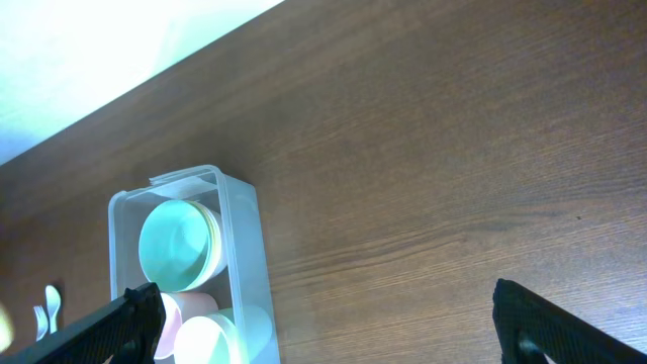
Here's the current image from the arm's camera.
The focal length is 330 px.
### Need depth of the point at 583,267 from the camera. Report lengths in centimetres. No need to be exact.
Looks like 33 centimetres.

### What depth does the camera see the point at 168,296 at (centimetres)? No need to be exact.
About 39 centimetres from the camera.

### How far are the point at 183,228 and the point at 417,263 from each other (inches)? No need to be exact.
Looks like 13 inches.

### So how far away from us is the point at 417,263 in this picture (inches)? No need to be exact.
About 15 inches.

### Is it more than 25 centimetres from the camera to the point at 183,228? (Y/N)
Y

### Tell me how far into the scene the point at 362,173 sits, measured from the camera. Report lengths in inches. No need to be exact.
Close to 17 inches.

